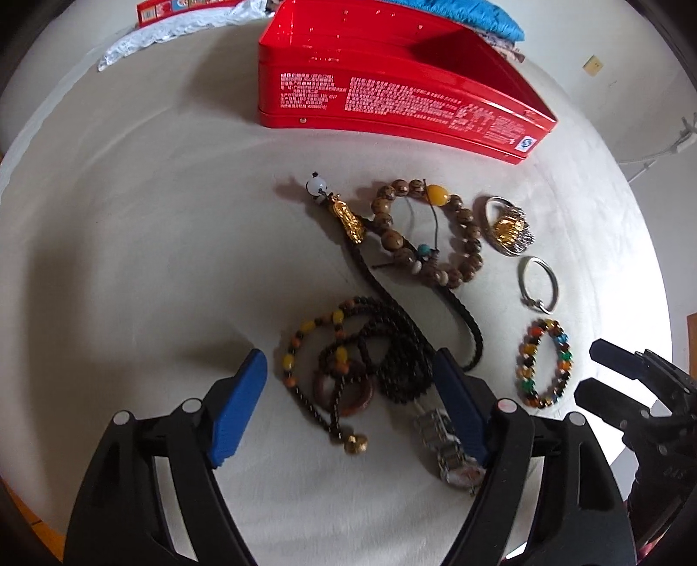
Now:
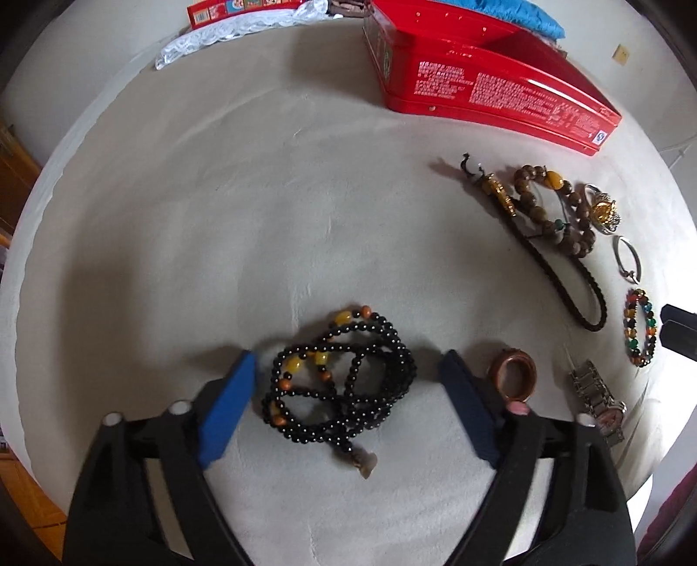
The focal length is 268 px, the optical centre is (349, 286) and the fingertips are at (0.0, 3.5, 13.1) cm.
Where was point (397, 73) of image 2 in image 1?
[262, 88]
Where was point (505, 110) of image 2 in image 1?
[392, 116]
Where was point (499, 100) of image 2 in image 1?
[383, 106]
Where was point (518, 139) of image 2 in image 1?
[403, 150]
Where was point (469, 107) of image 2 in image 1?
[347, 116]
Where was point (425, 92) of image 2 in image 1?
[292, 104]
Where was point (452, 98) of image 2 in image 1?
[324, 107]
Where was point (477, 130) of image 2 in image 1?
[352, 142]
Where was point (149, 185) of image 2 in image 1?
[61, 208]
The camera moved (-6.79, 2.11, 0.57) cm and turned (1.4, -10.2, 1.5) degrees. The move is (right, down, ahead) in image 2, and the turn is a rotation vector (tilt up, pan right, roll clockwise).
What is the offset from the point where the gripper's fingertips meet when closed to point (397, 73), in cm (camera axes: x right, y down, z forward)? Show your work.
Match in image 1: (262, 88)
Lens distortion: too large to triangulate
Depth ≈ 13.8 cm
Right of the camera ≈ 3.3 cm
Down from the camera ≈ -14.5 cm
Offset = (right, down, depth) - fingertips = (3.3, -14.5, 13.8) - (0.0, 3.5, 13.1) = (3.3, -18.0, 0.7) cm
If I closed now, would that point be between the fingertips? no
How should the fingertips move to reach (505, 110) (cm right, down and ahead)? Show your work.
Match in image 1: (392, 116)
Lens distortion: too large to triangulate
Depth ≈ 15.1 cm
Right of the camera ≈ 12.3 cm
Down from the camera ≈ -13.9 cm
Offset = (right, down, depth) - fingertips = (12.3, -13.9, 15.1) - (0.0, 3.5, 13.1) = (12.3, -17.4, 2.0) cm
If I closed now, would that point be between the fingertips? no
